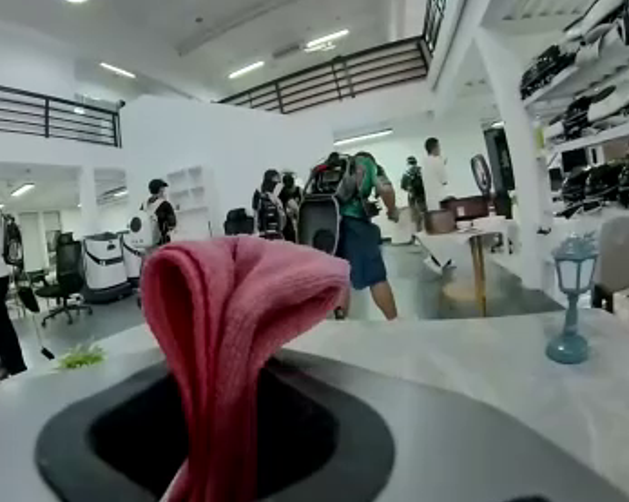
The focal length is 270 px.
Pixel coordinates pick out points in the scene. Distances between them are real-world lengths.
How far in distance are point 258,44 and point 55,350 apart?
7.179 meters

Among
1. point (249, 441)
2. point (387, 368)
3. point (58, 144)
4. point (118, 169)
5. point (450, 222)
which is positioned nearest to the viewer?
point (249, 441)

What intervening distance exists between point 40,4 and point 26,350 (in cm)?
527.2

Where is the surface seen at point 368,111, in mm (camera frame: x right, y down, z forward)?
(1059, -2381, 4574)

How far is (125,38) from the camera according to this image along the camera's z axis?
12.060 feet

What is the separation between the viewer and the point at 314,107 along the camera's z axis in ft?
15.305

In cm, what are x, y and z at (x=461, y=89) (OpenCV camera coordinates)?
(243.5, -234.7, 385.3)

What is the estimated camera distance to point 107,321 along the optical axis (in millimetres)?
2567

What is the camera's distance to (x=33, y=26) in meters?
1.978

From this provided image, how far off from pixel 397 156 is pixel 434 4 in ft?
8.580

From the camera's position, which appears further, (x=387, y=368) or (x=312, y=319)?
(x=387, y=368)

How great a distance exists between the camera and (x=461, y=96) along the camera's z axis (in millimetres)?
4534

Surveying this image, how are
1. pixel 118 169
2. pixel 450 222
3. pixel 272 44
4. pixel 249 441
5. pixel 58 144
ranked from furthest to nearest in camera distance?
pixel 272 44 → pixel 118 169 → pixel 58 144 → pixel 450 222 → pixel 249 441

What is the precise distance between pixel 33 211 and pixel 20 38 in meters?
3.316

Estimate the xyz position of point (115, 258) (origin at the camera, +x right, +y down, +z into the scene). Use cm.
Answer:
(-302.6, 20.4, 348.2)

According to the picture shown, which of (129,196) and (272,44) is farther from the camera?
(272,44)

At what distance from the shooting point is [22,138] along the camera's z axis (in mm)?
2189

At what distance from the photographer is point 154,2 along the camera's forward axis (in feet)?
10.720

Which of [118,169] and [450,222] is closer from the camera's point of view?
[450,222]

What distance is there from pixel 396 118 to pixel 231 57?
4423mm

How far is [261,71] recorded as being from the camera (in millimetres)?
5781

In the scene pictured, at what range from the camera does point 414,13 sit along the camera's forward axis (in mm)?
4286

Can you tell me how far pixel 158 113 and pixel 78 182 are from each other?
1864 mm
